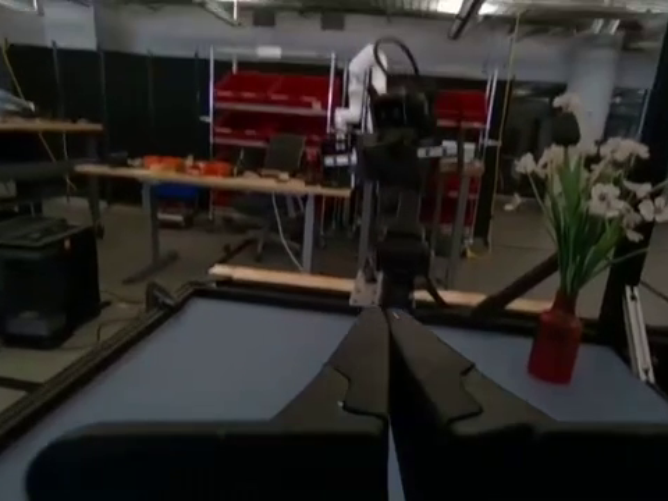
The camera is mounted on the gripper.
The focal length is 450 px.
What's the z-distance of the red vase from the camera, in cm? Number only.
61.5
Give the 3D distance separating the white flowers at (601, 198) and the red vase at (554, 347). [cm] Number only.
22.4
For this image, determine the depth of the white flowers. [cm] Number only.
49.6
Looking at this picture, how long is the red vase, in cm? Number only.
12.0
